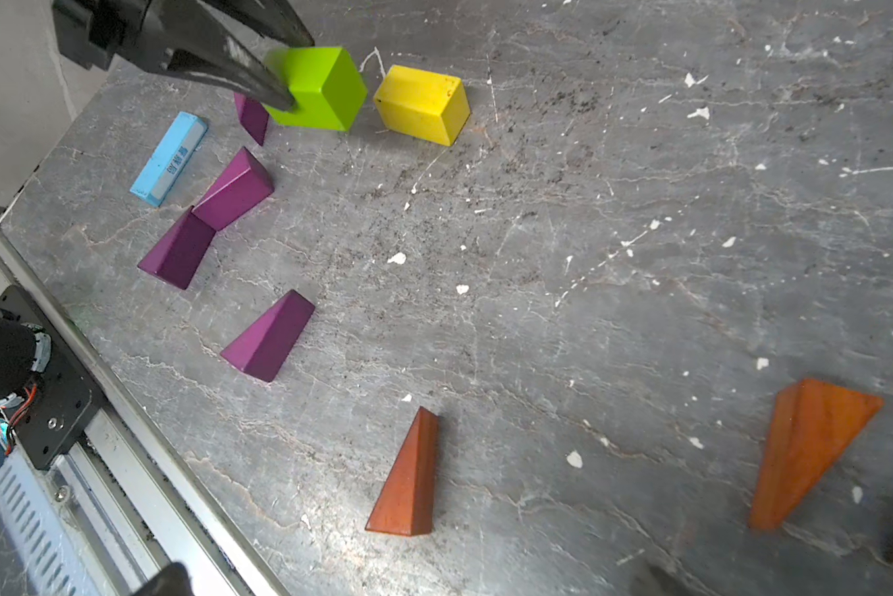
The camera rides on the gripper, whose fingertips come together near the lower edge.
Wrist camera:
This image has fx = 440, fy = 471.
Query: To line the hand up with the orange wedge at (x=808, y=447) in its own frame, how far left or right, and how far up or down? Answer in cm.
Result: The sideways and vertical offset from the gripper's axis to the orange wedge at (x=808, y=447) is 15.0 centimetres to the right and 2.6 centimetres down.
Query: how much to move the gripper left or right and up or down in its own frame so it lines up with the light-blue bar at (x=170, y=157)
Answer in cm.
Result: The gripper should go 22.9 centimetres to the left and 4.0 centimetres up.
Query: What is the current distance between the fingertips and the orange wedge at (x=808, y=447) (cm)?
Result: About 16.8 centimetres straight-line.
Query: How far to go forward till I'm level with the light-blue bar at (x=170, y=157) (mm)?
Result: Something like 359 millimetres.
